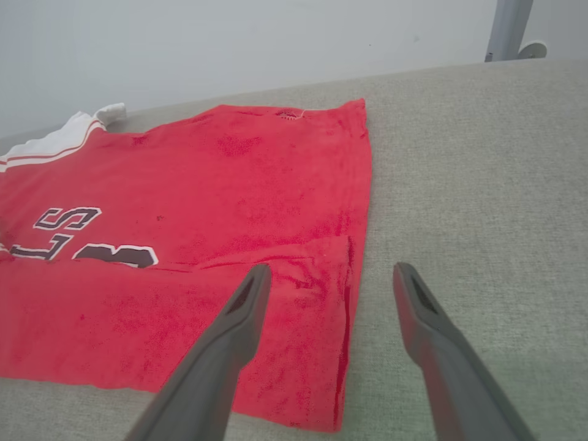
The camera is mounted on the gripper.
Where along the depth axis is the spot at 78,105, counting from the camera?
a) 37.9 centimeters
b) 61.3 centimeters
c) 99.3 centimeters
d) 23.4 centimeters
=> b
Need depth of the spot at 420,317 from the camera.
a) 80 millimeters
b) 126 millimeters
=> a
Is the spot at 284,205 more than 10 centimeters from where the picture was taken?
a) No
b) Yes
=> b
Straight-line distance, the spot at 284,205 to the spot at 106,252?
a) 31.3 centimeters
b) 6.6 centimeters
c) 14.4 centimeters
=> c
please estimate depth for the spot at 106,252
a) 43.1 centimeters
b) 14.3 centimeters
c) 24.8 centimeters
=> c
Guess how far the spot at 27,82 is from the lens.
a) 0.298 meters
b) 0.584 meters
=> b
